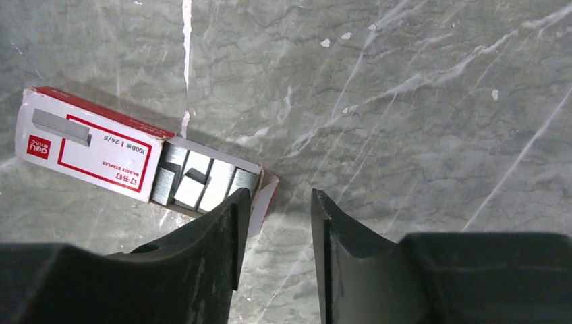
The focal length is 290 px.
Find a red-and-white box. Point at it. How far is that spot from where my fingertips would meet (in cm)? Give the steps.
Where the fingertips would meet: pixel (279, 197), depth ≈ 14.9 cm
Red-and-white box: pixel (78, 138), depth ≈ 14.2 cm
Forward = object depth - fingertip depth = 14.2 - 14.9 = -0.7 cm
Right of the fingertips ≈ -9.9 cm
Down from the fingertips ≈ -2.9 cm
Straight-line distance = √(forward² + right² + down²) = √((-0.7)² + (-9.9)² + (-2.9)²) = 10.3 cm
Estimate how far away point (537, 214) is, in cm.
17.0
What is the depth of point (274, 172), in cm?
16.4
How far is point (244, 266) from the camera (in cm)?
17.9
